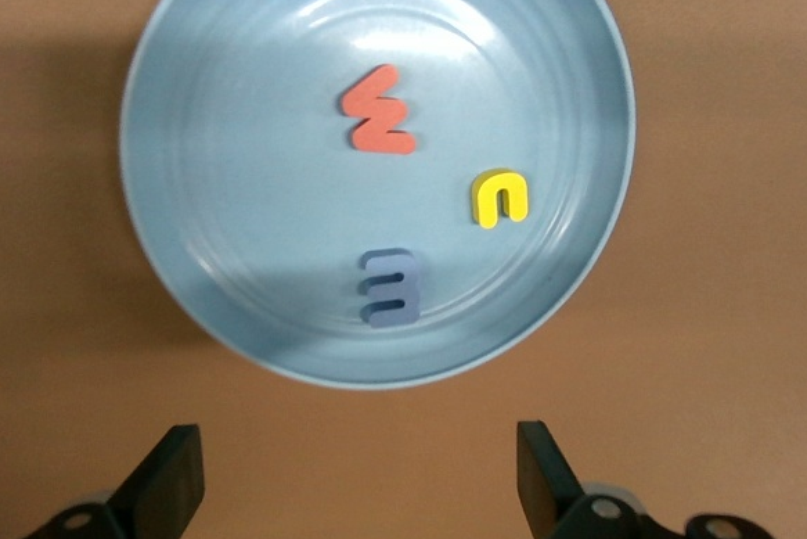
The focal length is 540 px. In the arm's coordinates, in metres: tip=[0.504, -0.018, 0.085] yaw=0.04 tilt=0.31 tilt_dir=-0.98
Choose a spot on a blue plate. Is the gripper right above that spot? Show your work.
Blue plate: at (262, 208)
Going straight down, the gripper lands at: (338, 299)
Gap right in the picture ≈ -0.029 m
Gap up in the picture ≈ 0.045 m
Picture right, in the arm's axes = (cos(yaw), sin(yaw)) = (cos(0.04), sin(0.04)) = (0.999, 0.040)
Picture up, in the arm's axes = (-sin(yaw), cos(yaw)) = (-0.040, 0.999)
Move = gap right * picture right + gap up * picture up = -0.029 * (0.999, 0.040) + 0.045 * (-0.040, 0.999) = (-0.031, 0.044) m
Goal = tip + move = (0.504, -0.018) + (-0.031, 0.044) = (0.473, 0.026) m
Length of the move = sqrt((-0.031)^2 + 0.044^2) = 0.054 m
Lined up (within 0.02 m)? 0.054 >= 0.02, so no
